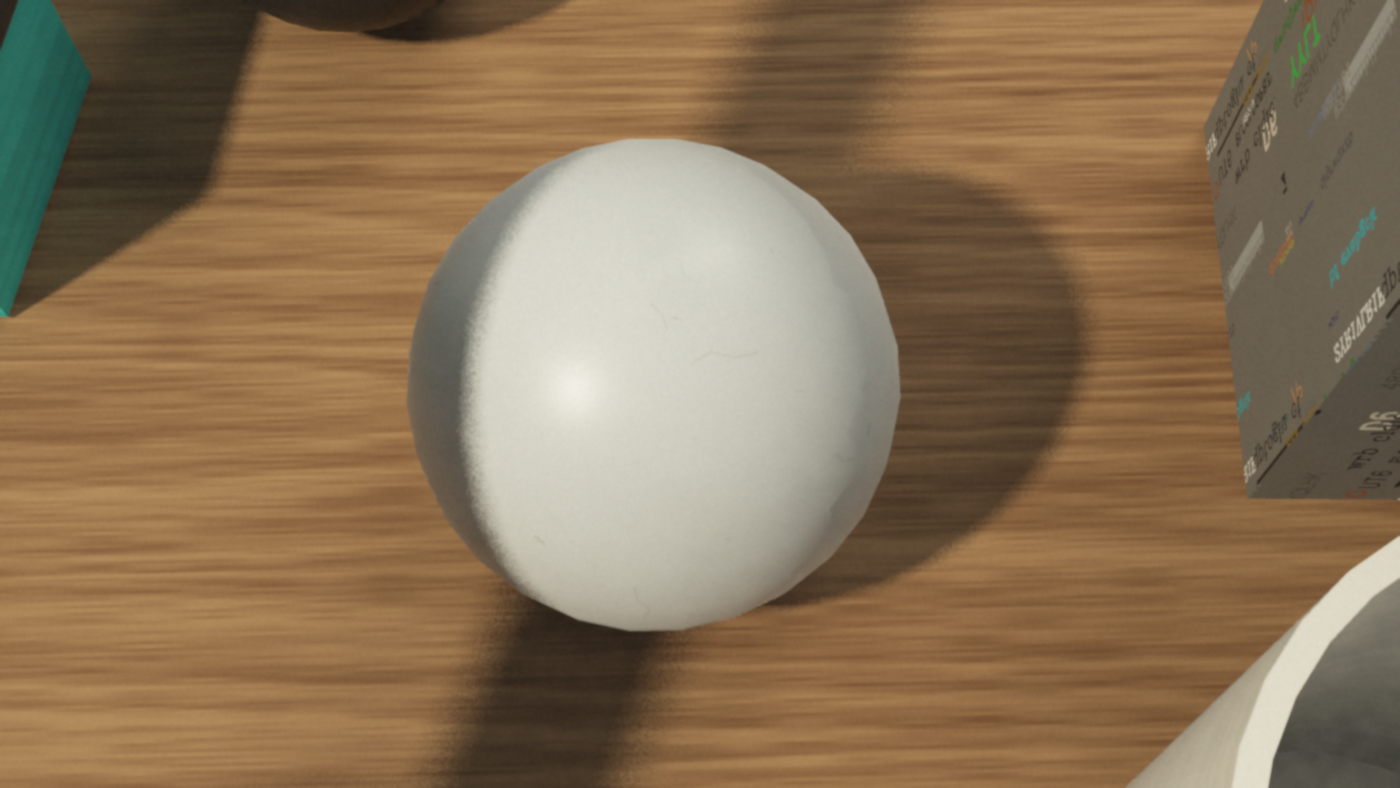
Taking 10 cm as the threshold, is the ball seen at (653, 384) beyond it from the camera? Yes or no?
yes
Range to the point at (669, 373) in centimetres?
22.0
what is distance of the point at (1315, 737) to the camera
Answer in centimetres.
25.5
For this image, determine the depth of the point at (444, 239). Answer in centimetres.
30.0
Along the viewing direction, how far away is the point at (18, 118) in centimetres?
28.7
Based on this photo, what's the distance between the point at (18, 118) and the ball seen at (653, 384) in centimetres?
12.7
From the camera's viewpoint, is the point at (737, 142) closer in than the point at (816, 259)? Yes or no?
no
